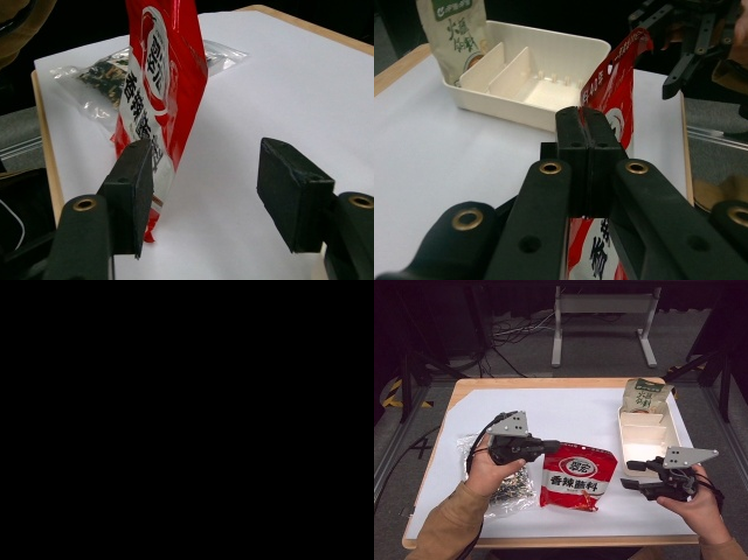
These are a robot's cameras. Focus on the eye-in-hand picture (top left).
**Question:** What's the range from the camera to the spot at pixel (274, 252)? Answer in meters. Number only.
**Answer:** 0.210

**Question:** Given 0.11 m, is the spot at pixel (183, 189) nearer the camera than that?
**Answer:** No.

**Question:** Checking: how far is the spot at pixel (23, 134) from my camera right now? Answer in meters. Number only.
**Answer:** 1.382

**Question:** How far away from the viewer does the spot at pixel (233, 43) sit? Answer in meters. Number only.
**Answer:** 0.489

**Question:** Does the spot at pixel (15, 148) sit beyond the 0.5 m mark from the camera?
**Answer:** Yes.

**Question:** Need depth of the spot at pixel (351, 155) from the camera. Answer in meters. Number only.
**Answer:** 0.277

**Question:** In this image, is the spot at pixel (329, 52) over 0.6 m away from the camera?
**Answer:** No.

**Question:** If I drew a straight line from the spot at pixel (233, 43) to the spot at pixel (15, 148), how long would it be? Answer in meters. Number only.
**Answer:** 1.301

